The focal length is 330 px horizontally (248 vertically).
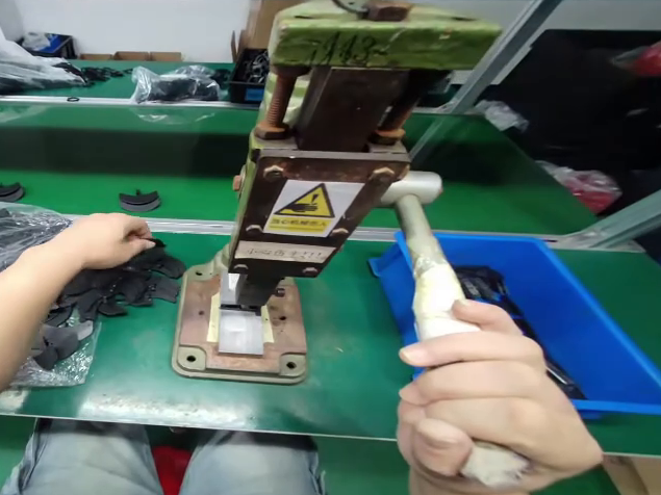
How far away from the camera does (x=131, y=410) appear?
0.295 m

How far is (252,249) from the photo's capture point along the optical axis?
26.4 cm

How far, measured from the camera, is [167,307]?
16.66 inches

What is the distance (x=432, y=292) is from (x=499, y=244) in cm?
52.0

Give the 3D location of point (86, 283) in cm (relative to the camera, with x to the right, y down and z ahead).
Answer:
(-33.3, 5.9, 39.5)

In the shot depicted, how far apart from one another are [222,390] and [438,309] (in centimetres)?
27.3

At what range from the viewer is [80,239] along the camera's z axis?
0.285 m

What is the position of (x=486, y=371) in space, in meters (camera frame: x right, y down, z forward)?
(0.071, 0.082, 0.199)

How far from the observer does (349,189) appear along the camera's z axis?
0.228 metres

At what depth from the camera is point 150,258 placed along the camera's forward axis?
1.570ft

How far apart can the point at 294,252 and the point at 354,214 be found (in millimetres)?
57

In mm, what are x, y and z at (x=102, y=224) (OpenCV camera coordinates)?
(-236, -44, 317)

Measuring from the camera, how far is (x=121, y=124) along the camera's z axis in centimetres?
100.9

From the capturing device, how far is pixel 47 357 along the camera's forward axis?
0.289 m

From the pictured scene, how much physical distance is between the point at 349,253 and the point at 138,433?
0.537 meters

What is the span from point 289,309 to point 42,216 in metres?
0.438

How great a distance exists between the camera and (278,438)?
493 mm
